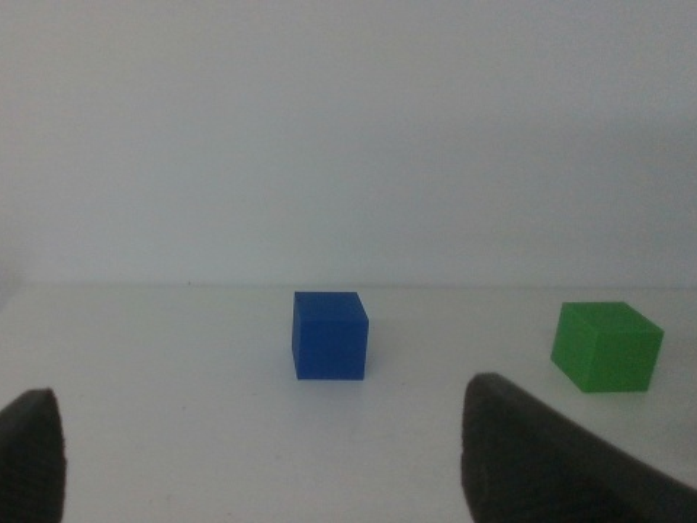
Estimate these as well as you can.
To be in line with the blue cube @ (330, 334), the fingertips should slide 6 cm to the right.
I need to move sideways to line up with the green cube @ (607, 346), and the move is 25 cm to the right.
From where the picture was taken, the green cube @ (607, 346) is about 47 cm away.
